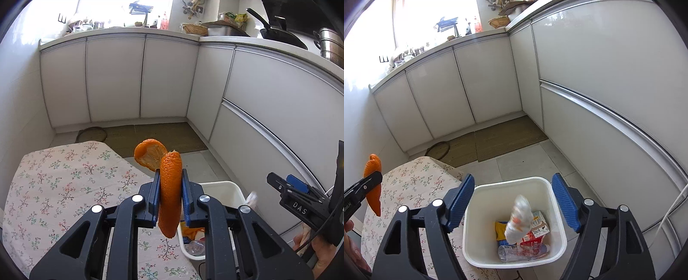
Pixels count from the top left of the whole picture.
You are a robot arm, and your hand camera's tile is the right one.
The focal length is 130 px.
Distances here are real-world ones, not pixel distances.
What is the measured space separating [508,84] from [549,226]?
939mm

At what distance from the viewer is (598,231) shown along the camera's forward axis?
0.046m

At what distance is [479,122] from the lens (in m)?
1.055

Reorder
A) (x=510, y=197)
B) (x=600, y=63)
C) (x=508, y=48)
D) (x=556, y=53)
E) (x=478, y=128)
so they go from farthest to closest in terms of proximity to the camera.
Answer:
(x=478, y=128) → (x=508, y=48) → (x=556, y=53) → (x=510, y=197) → (x=600, y=63)

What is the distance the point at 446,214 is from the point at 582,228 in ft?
0.263

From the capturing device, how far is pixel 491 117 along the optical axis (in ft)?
3.502

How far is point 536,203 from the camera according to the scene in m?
0.379

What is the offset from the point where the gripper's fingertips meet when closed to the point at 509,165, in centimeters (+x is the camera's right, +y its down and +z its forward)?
(-1.9, 9.4, 62.7)

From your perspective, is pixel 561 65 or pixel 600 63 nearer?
pixel 600 63

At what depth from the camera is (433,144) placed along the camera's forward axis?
3.453 ft

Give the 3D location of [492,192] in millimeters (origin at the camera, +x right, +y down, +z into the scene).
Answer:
(-58, 141, 352)

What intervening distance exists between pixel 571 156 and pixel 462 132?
34.94 inches

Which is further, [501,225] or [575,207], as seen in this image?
[501,225]

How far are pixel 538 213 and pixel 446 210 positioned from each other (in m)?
0.421

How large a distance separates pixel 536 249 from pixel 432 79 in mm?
1115

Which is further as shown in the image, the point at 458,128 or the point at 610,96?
the point at 458,128

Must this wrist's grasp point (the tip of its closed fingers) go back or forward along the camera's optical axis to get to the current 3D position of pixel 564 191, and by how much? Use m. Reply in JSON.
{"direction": "back", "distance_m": 0.043}

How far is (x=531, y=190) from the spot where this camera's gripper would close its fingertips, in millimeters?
249

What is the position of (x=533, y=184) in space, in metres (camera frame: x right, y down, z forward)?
(0.055, 0.114, 0.343)

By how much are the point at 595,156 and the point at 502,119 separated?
2.812 ft

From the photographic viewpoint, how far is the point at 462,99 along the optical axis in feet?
2.979

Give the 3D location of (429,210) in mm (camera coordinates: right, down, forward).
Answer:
(-51, 42, 61)

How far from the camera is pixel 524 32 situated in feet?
1.705

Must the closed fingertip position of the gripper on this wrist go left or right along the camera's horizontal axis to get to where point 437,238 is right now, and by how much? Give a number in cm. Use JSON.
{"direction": "left", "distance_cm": 3.8}

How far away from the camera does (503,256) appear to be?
265 millimetres

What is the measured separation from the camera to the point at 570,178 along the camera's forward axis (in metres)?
0.601

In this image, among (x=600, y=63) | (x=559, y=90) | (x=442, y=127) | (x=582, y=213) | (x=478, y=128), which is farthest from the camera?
(x=478, y=128)
